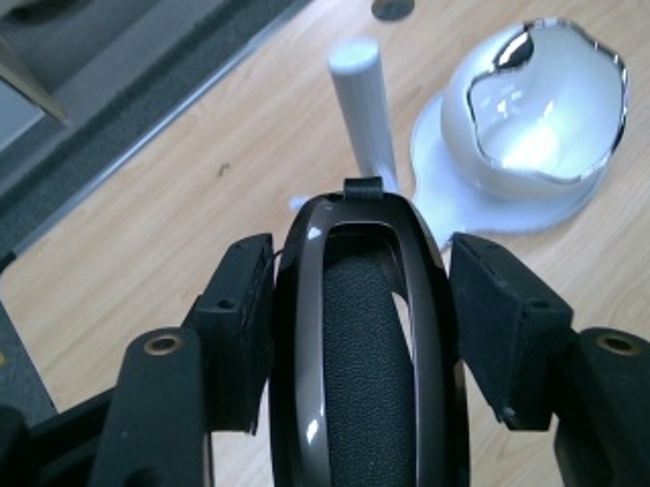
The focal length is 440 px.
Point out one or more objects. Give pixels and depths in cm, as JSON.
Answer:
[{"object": "bowl", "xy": [545, 112], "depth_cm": 39.4}, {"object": "post", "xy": [364, 100], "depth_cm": 18.2}]

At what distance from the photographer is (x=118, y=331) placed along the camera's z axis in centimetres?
43.6

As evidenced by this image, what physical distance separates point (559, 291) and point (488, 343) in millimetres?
325

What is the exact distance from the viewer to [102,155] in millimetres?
1292

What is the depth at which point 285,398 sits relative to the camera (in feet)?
0.299

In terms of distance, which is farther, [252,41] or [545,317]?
[252,41]

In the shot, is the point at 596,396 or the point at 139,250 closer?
the point at 596,396

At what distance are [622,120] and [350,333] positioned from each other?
0.339 meters

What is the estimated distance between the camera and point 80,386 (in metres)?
0.425

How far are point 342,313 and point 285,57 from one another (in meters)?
0.471

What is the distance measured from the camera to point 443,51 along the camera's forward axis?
466 mm

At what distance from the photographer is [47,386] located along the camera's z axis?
0.433 metres

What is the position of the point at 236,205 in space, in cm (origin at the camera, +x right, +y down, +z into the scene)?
(-9.2, -3.9, 45.6)

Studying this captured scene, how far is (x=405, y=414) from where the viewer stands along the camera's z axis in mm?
88

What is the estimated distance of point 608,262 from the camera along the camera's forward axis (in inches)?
14.41

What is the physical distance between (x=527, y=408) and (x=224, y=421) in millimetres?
54

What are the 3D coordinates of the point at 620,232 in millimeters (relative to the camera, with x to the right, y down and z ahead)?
(248, -9, 372)

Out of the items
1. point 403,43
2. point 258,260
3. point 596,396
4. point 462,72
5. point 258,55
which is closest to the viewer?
point 596,396
